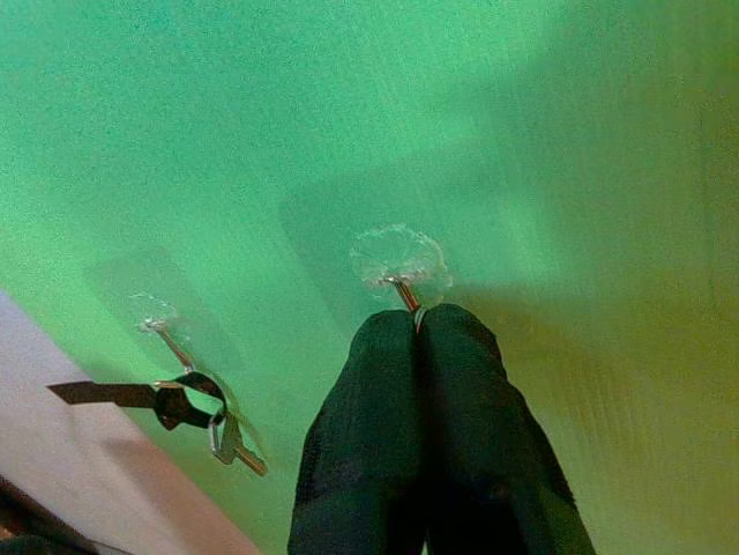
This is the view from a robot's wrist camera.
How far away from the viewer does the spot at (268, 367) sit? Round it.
About 16cm.
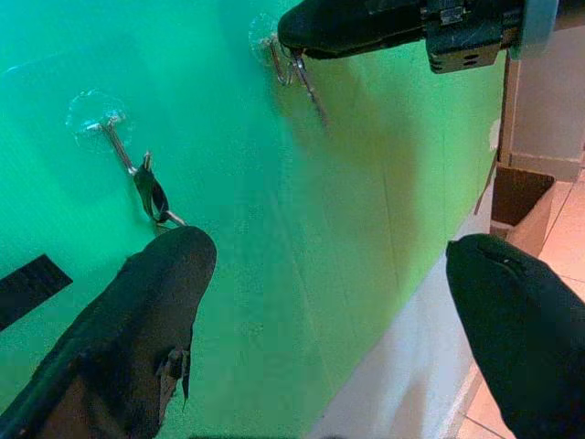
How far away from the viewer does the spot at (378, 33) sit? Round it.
About 16cm.
